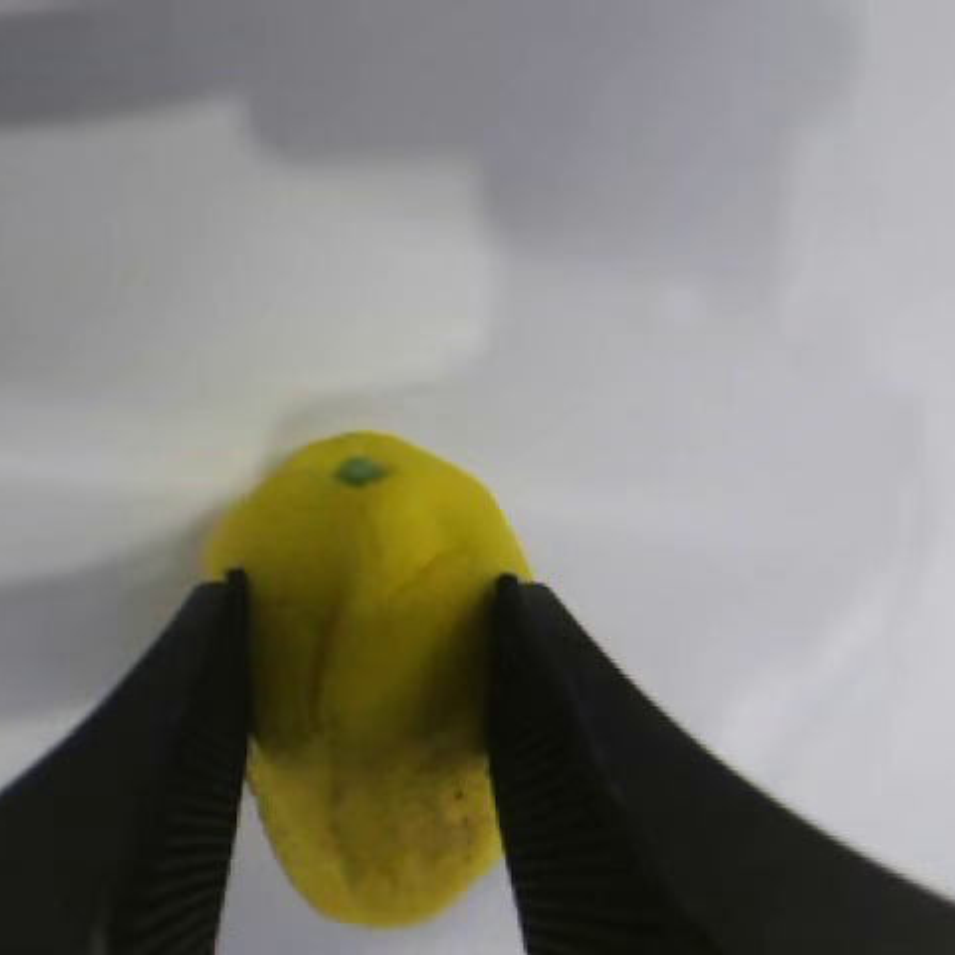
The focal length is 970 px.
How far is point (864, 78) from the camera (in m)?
0.19
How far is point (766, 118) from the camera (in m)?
0.18
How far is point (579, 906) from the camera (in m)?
0.08
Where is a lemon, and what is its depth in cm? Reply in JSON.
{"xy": [373, 679], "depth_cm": 10.8}
